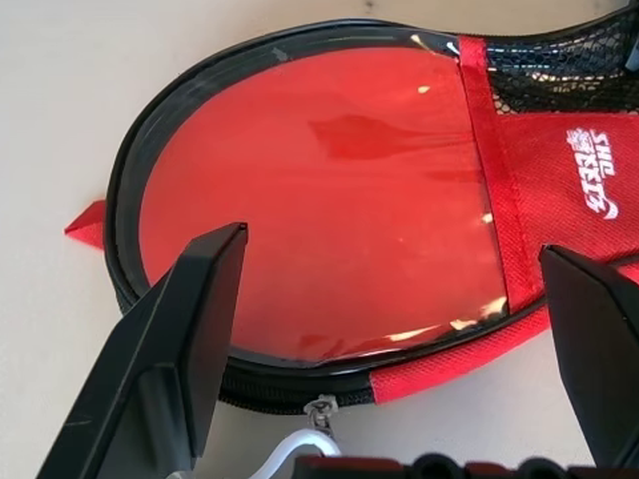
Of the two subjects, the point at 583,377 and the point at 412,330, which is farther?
the point at 412,330

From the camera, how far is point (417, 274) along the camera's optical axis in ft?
0.623

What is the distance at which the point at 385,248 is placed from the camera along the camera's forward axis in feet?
0.645

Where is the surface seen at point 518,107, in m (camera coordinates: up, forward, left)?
(0.055, 0.212, -0.082)

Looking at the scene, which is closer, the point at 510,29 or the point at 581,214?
the point at 581,214

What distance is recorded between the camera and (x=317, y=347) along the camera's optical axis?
18.6 centimetres

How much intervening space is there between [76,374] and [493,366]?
0.163m

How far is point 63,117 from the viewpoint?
275mm

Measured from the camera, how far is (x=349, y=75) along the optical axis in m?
0.231

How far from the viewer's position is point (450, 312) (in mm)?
181

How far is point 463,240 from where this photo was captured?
0.189 meters

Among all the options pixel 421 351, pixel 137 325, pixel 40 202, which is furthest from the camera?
pixel 40 202

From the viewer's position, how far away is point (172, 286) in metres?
0.097

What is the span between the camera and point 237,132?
0.228m

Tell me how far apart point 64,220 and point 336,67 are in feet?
0.466

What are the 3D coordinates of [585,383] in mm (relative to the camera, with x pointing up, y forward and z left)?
(-28, 101, -52)

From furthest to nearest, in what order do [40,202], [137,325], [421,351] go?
1. [40,202]
2. [421,351]
3. [137,325]

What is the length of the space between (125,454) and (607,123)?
0.195 m

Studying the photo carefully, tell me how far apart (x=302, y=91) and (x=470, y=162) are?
3.19 inches

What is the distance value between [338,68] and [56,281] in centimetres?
15.4

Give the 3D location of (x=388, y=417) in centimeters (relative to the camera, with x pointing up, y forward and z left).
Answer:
(-6.7, 19.8, -2.6)

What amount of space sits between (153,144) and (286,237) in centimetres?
7.0
